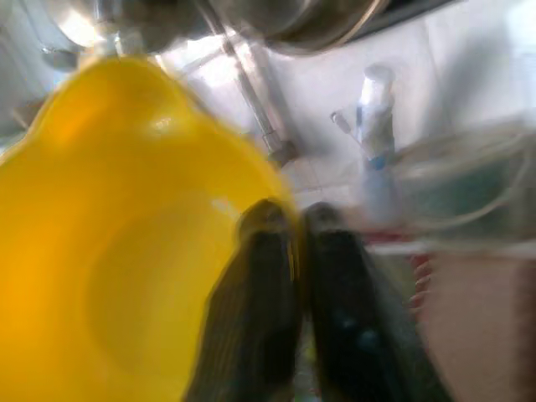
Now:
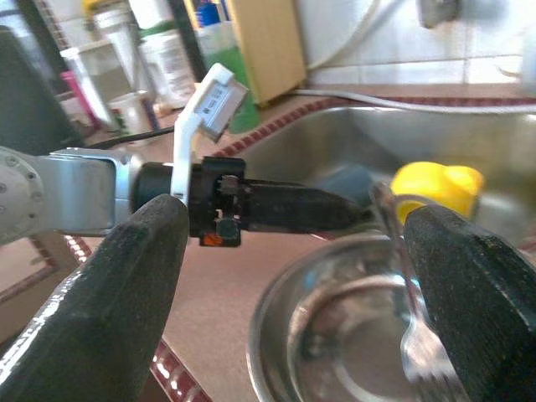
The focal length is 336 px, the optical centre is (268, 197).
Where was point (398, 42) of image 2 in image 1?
hidden
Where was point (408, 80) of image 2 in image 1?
hidden
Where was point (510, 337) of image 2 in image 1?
on the gripper
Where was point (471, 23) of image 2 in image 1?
[310, 160]
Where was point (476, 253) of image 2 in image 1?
on the gripper
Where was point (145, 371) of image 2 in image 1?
on the gripper
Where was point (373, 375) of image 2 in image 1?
out of view
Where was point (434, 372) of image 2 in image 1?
out of view
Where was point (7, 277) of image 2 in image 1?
out of view
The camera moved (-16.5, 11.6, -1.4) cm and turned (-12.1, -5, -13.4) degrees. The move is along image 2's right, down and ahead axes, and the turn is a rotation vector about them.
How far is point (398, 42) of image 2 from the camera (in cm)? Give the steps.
Match in image 1: hidden, so can't triangulate
Depth by eye ≈ 56.3 cm
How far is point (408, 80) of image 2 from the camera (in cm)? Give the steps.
Match in image 1: hidden, so can't triangulate
Depth by eye ≈ 58.1 cm
